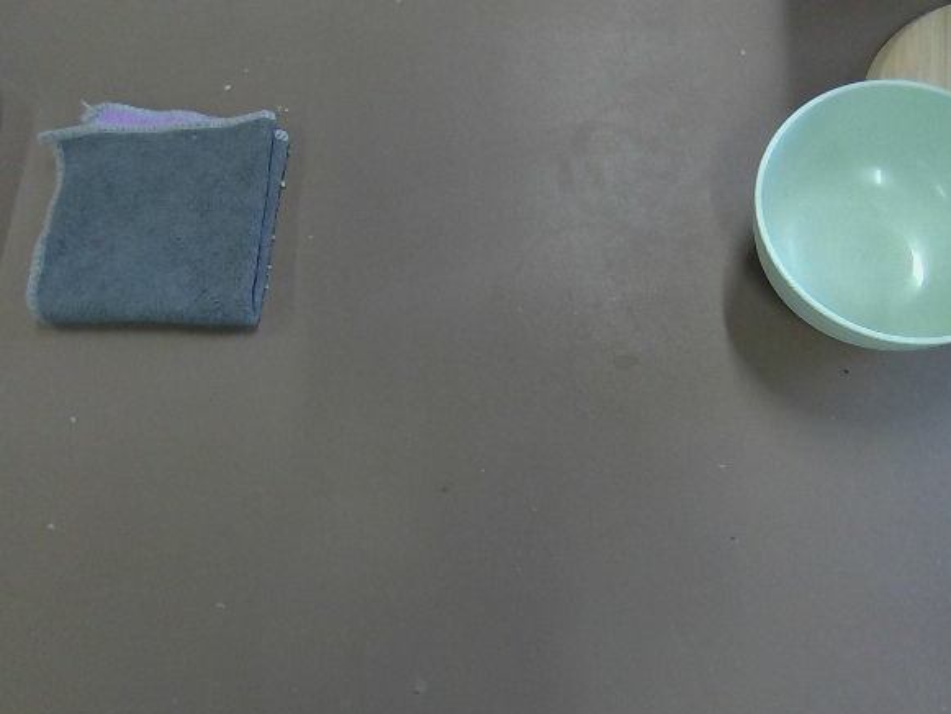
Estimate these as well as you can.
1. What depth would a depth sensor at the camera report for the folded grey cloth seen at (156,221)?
Estimated at 41.2 centimeters.
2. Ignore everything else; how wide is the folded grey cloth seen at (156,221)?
roughly 12.7 centimeters
